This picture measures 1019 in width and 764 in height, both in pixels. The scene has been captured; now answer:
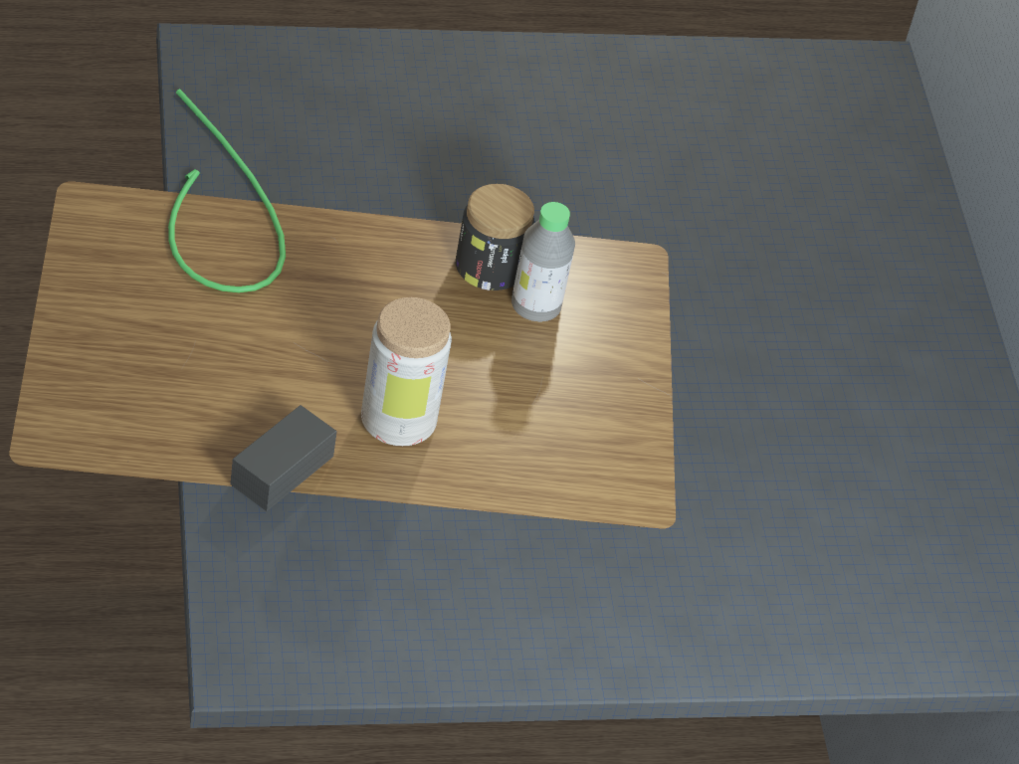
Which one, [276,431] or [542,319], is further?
[542,319]

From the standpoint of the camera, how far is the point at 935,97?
3217mm

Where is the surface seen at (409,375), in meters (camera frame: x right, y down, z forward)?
(-0.097, -0.006, 2.697)

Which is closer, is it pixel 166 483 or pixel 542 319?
pixel 542 319

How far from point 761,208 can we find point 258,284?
58.2 cm

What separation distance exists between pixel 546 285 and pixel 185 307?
375mm

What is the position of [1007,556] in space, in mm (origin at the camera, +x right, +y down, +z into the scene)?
(502, 176, 2795)

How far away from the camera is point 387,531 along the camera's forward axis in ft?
8.89

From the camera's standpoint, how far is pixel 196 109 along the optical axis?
305.8 centimetres

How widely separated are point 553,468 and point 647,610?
0.630ft

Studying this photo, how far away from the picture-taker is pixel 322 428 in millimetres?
2731

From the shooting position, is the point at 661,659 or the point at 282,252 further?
the point at 282,252

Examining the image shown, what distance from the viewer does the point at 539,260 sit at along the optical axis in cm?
285.6

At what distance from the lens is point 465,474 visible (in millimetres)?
2771

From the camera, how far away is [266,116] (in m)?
3.08

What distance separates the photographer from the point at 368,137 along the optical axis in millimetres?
3075

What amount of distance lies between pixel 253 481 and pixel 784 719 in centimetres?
120.3

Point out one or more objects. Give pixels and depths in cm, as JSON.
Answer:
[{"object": "block", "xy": [283, 458], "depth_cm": 269.9}]
